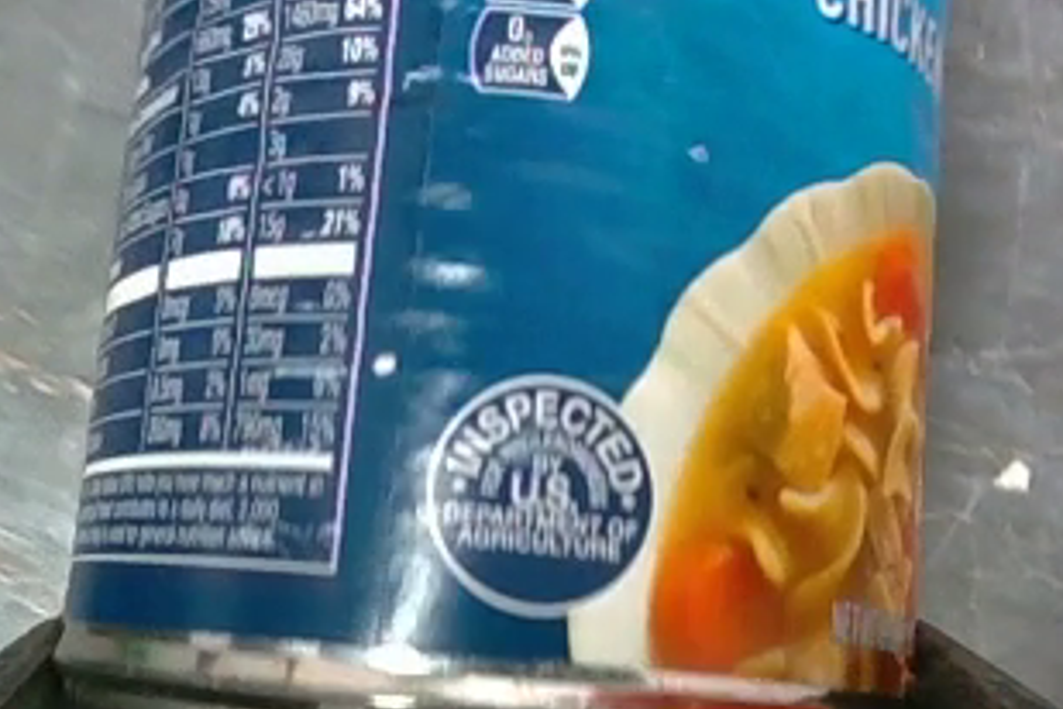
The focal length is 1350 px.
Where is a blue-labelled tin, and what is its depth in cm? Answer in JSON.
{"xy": [507, 407], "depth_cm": 9.9}
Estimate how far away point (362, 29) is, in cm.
10.5
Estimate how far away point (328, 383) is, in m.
0.102
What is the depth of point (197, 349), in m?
0.109
